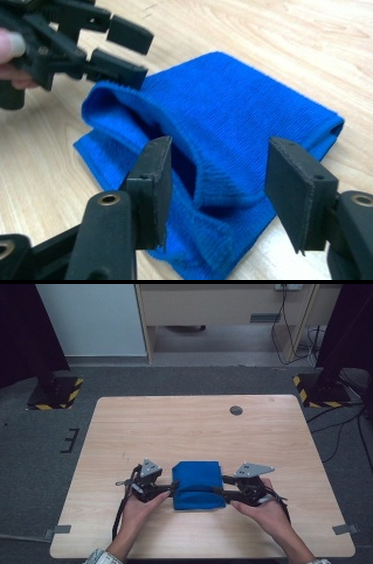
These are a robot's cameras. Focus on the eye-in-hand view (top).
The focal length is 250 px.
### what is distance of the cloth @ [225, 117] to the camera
about 0.191 m

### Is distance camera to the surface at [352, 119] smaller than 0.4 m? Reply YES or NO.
YES

